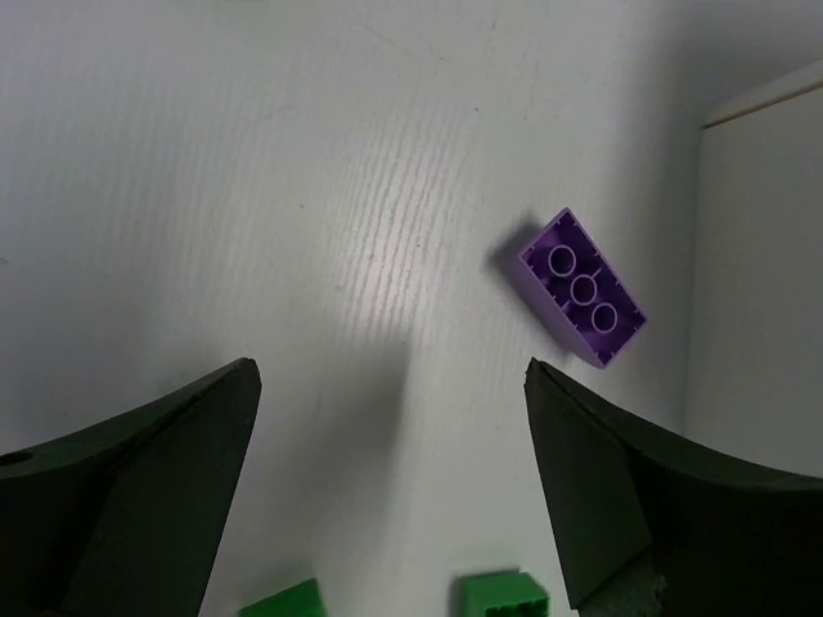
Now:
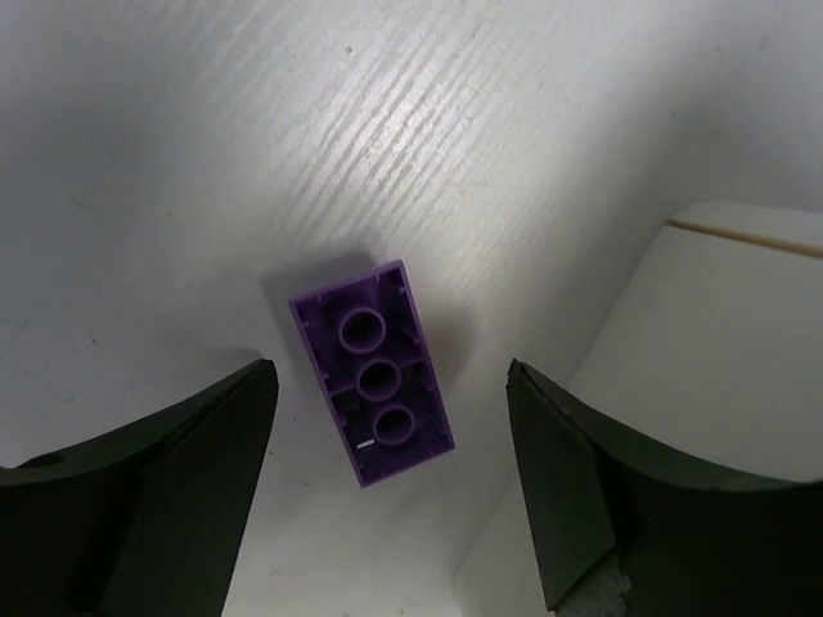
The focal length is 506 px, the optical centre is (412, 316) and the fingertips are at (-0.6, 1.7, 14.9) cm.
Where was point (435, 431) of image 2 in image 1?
[631, 313]
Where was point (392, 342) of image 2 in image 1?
[581, 262]
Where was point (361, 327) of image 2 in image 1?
[560, 259]
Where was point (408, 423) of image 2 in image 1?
[612, 314]
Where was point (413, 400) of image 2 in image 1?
[610, 296]
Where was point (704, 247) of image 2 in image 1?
[749, 126]
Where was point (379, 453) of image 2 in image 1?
[602, 341]
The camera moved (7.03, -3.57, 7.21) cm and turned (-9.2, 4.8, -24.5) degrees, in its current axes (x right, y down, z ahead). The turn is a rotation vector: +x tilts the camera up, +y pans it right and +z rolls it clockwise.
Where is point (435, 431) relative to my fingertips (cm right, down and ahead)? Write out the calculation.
Same point in image 1: (631, 313)
Lens distortion: small
With the camera's turn undone = (631, 313) rotated by (9.2, -4.8, 24.5) degrees = (582, 315)
Shift in x = 582 - 435 = 147 px
Pixels from centre = 582 - 412 = 170 px
Depth = (focal length * move right - pixels from centre * move ahead) / shift = (506 * 7.03 - 170 * 7.21) / 147 = (3557.18 - 1225.7) / 147 = 2331.48 / 147 = 15.9 cm
Right of the camera = (x - centre x) * depth / focal length = (435 - 412) * 15.9 / 506 = 0.7 cm
Down from the camera = (y - centre y) * depth / focal length = (431 - 316) * 15.9 / 506 = 3.6 cm
From the fingertips = (right, down, depth) - fingertips = (0.7, 3.6, 15.9) - (-0.6, 1.7, 14.9) = (1.3, 1.9, 1.0) cm
Between the fingers? no
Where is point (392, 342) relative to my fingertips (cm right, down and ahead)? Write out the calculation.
Same point in image 1: (581, 262)
Lens distortion: small
With the camera's turn undone = (581, 262) rotated by (9.2, -4.8, 24.5) degrees = (563, 249)
Shift in x = 563 - 392 = 171 px
Pixels from centre = 563 - 412 = 151 px
Depth = (focal length * move right - pixels from centre * move ahead) / shift = (506 * 7.03 - 151 * 7.21) / 171 = (3557.18 - 1088.71) / 171 = 2468.47 / 171 = 14.4 cm
Right of the camera = (x - centre x) * depth / focal length = (392 - 412) * 14.4 / 506 = -0.6 cm
Down from the camera = (y - centre y) * depth / focal length = (342 - 316) * 14.4 / 506 = 0.7 cm
From the fingertips = (right, down, depth) - fingertips = (-0.6, 0.7, 14.4) - (-0.6, 1.7, 14.9) = (0.0, -1.0, -0.5) cm
Between the fingers? yes
